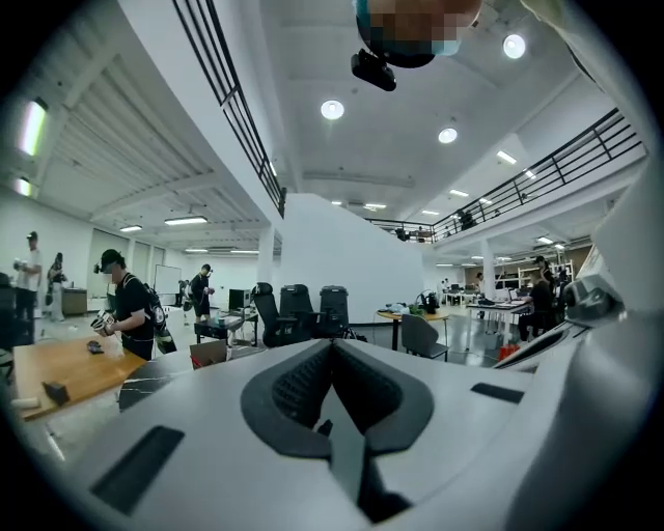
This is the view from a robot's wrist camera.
Q1. Tell me the distance between the camera and the surface at <205, 364>.
A1. 49.2 cm

